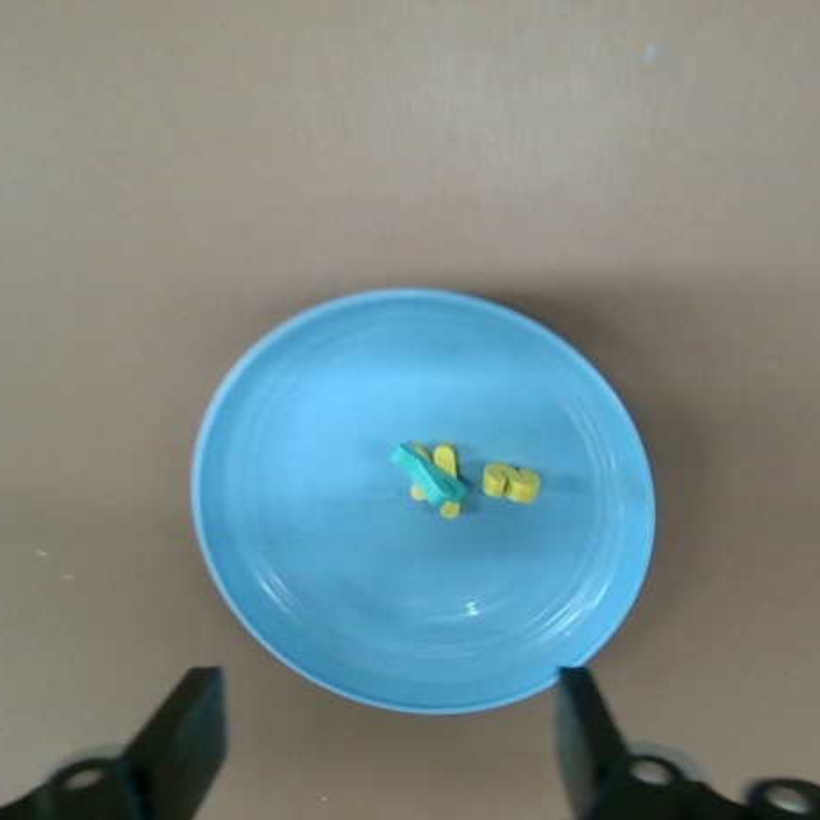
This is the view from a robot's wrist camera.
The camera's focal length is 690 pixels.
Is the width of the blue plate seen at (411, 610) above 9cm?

yes

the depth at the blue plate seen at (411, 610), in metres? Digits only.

0.325

